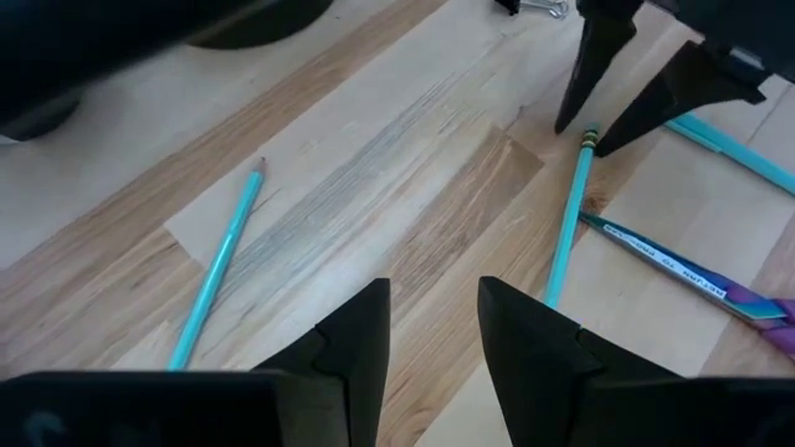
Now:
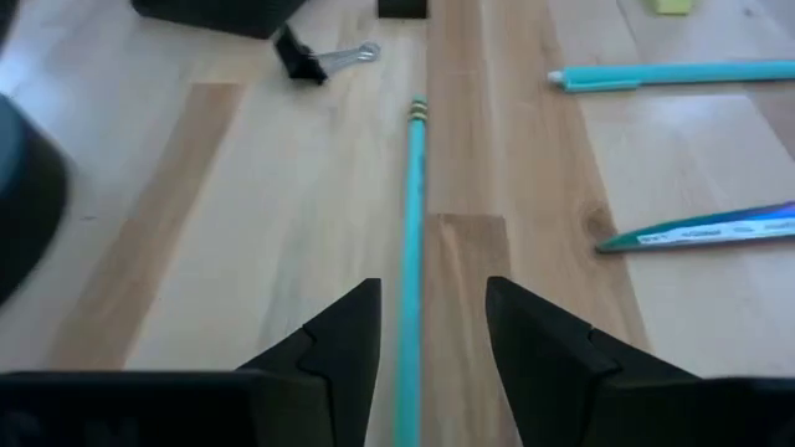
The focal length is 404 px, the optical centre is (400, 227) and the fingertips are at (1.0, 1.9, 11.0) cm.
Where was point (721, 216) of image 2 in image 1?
[659, 247]
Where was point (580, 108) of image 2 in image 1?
[662, 140]
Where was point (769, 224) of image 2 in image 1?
[687, 272]
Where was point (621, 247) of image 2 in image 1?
[590, 222]
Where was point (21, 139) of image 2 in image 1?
out of view
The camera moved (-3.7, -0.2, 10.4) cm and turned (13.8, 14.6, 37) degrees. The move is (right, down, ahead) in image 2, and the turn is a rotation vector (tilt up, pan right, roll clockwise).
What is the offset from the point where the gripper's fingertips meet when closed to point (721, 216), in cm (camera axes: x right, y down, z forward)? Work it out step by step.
Same point in image 1: (659, 247)
Lens distortion: small
With the camera's turn undone = (659, 247) rotated by (-13.8, -14.6, -37) degrees = (531, 219)
Shift in x = 531 - 721 = -190 px
Pixels from centre = 531 - 400 = 131 px
Depth = (focal length * move right - pixels from centre * move ahead) / shift = (404 * (-3.7) - 131 * 10.4) / (-190) = (-1494.8 - 1362.4) / (-190) = -2857.2 / (-190) = 15.0 cm
Right of the camera ≈ 12.1 cm
Down from the camera ≈ -0.4 cm
From the fingertips = (right, down, depth) - fingertips = (12.1, -0.4, 15.0) - (1.0, 1.9, 11.0) = (11.1, -2.3, 4.0) cm
Is that point where the fingertips would close? no
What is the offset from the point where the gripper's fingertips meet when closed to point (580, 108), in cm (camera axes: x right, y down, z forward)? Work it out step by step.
Same point in image 1: (662, 140)
Lens distortion: small
With the camera's turn undone = (662, 140) rotated by (-13.8, -14.6, -37) degrees = (472, 147)
Shift in x = 472 - 580 = -108 px
Pixels from centre = 472 - 400 = 72 px
Depth = (focal length * move right - pixels from centre * move ahead) / shift = (404 * (-3.7) - 72 * 10.4) / (-108) = (-1494.8 - 748.8) / (-108) = -2243.6 / (-108) = 20.8 cm
Right of the camera = (x - centre x) * depth / focal length = (580 - 400) * 20.8 / 404 = 9.3 cm
Down from the camera = (y - centre y) * depth / focal length = (108 - 227) * 20.8 / 404 = -6.1 cm
From the fingertips = (right, down, depth) - fingertips = (9.3, -6.1, 20.8) - (1.0, 1.9, 11.0) = (8.3, -8.0, 9.8) cm
Is that point where the fingertips would close? no
